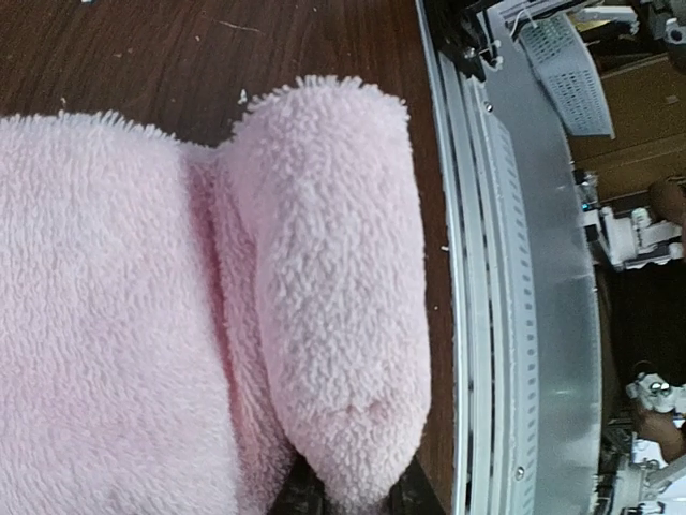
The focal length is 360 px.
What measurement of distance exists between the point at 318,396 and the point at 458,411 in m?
0.13

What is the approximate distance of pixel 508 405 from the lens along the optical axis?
20.6 cm

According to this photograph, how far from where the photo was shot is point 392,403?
6.8 centimetres

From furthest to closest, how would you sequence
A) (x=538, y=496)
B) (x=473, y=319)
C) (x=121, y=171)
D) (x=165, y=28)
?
(x=538, y=496) → (x=473, y=319) → (x=165, y=28) → (x=121, y=171)

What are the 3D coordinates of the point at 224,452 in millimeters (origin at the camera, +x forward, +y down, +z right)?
(72, 42, -29)

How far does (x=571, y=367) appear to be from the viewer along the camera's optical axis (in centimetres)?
35.0

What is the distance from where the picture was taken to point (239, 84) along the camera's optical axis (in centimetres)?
10.6

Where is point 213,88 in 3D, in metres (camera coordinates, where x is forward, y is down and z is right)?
(0.099, -0.057, -0.044)

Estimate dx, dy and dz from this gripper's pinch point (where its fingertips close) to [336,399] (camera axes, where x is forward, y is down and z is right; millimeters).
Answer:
(-26, -27, -4)

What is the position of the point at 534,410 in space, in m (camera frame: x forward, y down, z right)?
(0.240, 0.110, 0.141)

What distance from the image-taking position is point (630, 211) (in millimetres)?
722

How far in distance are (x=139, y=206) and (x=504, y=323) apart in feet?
0.70

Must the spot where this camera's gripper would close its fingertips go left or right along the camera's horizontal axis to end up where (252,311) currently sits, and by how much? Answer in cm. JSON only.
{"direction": "left", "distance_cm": 2.3}

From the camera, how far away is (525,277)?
256mm

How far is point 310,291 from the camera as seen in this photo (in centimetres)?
6.7

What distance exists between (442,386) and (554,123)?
0.61 m

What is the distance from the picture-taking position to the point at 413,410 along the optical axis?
7.0 cm

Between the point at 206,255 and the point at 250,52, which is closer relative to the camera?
the point at 206,255

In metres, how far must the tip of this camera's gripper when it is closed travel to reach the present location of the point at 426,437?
0.07

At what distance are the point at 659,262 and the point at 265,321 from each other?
946 millimetres

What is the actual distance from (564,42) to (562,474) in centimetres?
63.7

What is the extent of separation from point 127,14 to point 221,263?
0.09 metres

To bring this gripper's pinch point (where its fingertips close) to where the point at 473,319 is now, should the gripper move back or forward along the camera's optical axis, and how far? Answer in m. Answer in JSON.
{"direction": "forward", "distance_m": 0.098}

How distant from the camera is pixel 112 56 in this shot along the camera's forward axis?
0.07 metres

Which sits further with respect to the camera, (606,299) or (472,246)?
(606,299)

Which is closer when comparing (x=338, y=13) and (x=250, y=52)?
(x=250, y=52)

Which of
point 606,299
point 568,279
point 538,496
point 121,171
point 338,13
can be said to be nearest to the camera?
point 121,171
